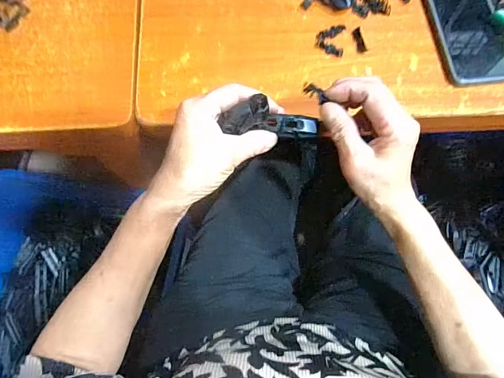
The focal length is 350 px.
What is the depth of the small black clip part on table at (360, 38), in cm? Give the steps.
Opposite edges: (355, 28), (363, 53)
Physical size ≈ 3.3 cm
Size in the image = √((363 − 355)² + (53 − 28)²) = 26 px
Depth = focal length × physical size ÷ size in the image = 350 × 3.3 ÷ 26 = 44.4 cm
